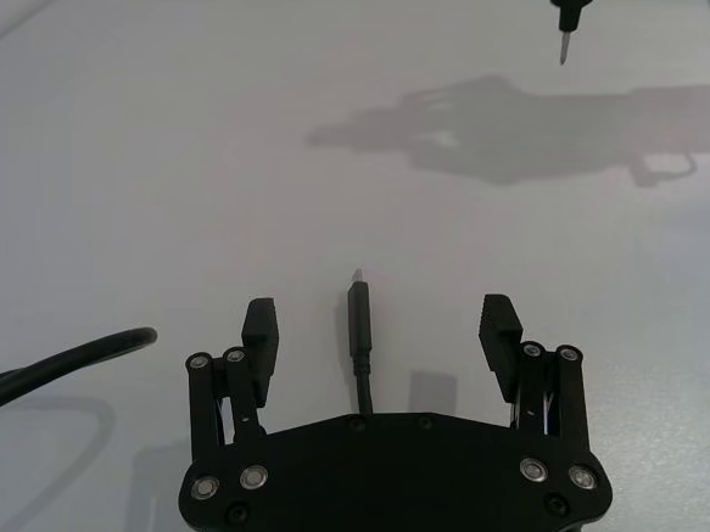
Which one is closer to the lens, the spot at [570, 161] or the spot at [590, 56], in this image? spot at [570, 161]
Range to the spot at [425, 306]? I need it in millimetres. 200
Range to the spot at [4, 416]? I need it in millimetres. 176
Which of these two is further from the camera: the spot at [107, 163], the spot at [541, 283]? spot at [107, 163]
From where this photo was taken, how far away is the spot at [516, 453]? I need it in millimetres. 111
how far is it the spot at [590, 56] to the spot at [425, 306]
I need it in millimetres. 229
